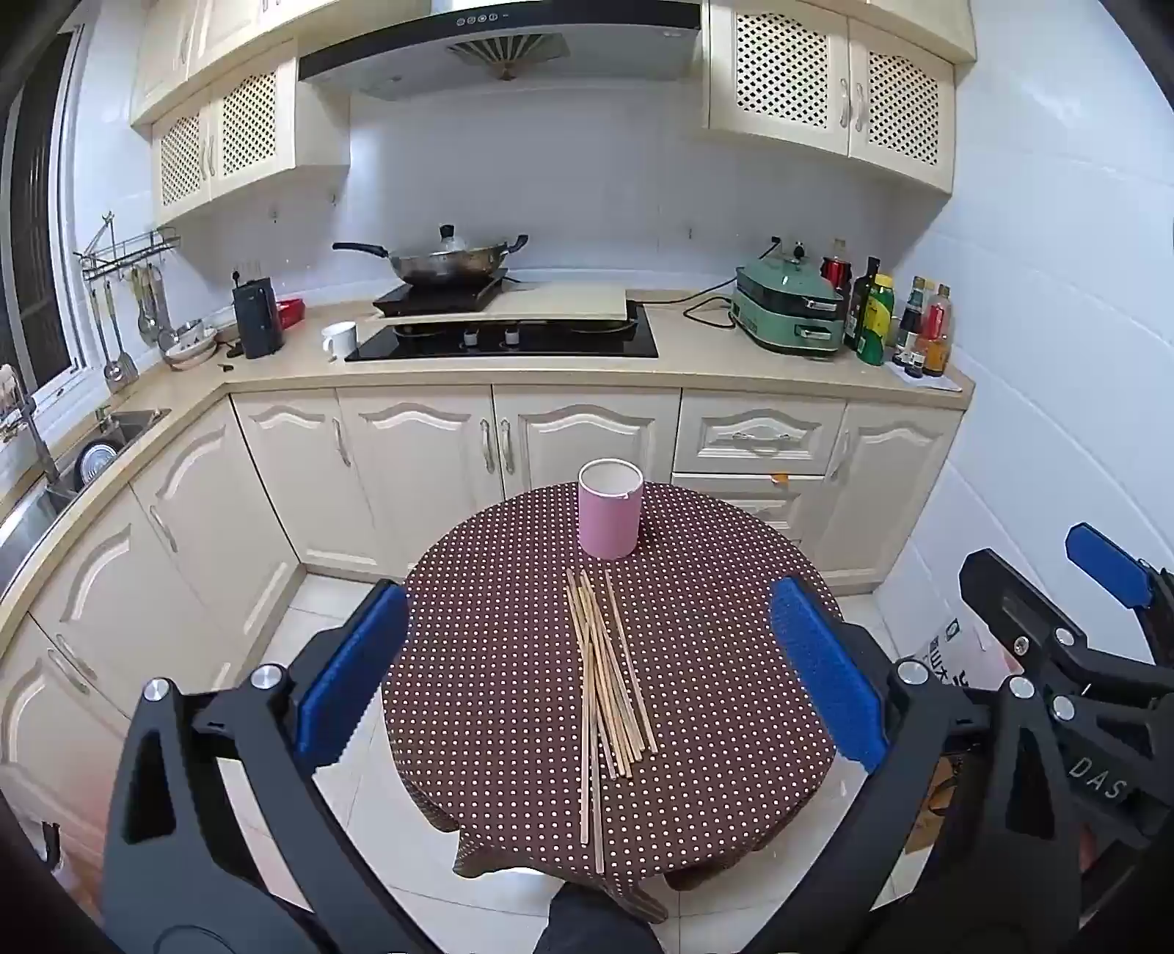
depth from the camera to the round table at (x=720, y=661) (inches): 17.9
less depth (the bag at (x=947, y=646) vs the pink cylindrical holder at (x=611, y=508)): pink cylindrical holder
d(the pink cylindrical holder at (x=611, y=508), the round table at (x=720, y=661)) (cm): 22.4
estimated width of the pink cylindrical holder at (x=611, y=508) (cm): 7.9
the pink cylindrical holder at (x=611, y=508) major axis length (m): 0.136
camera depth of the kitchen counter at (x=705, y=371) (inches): 36.2
